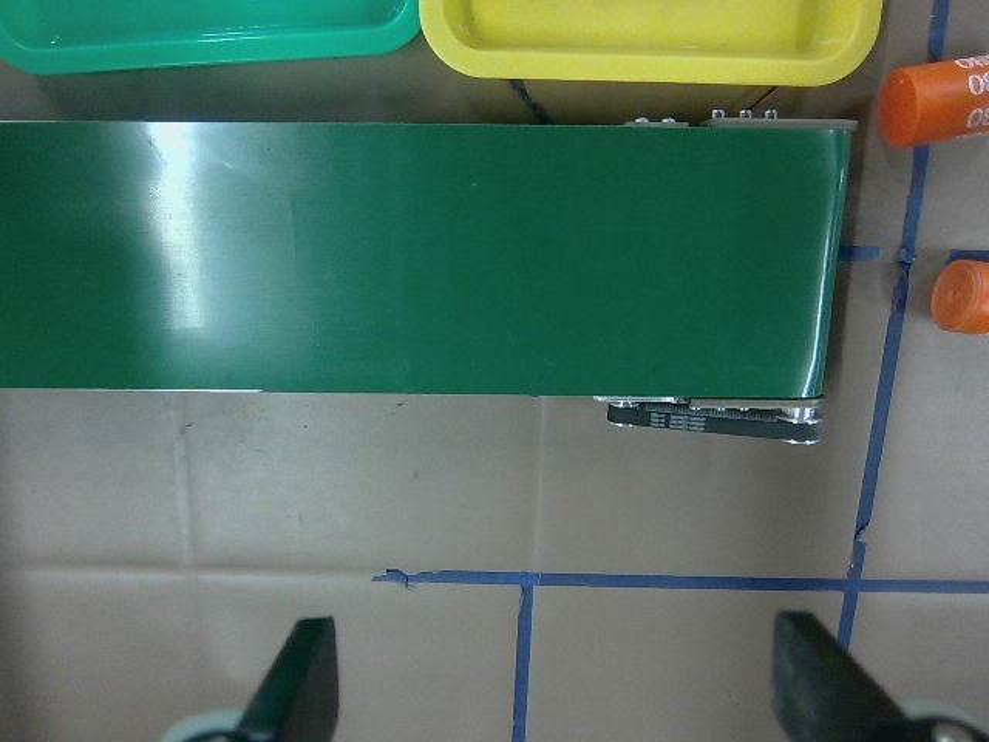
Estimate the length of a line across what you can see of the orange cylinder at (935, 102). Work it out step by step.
Actual size ≈ 4.4 cm
Edge pixels: (929, 63), (942, 140)
Size in pixels = √((942 - 929)² + (140 - 63)²) = 78 px
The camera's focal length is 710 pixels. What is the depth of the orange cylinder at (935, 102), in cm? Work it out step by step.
Depth = focal length × actual size / size in pixels = 710 × 4.4 / 78 = 40.1 cm
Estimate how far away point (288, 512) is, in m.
0.51
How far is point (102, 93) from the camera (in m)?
0.44
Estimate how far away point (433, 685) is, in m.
0.54
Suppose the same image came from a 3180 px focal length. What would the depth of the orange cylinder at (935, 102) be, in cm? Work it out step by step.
Depth = focal length × actual size / size in pixels = 3180 × 4.4 / 78 = 179.4 cm
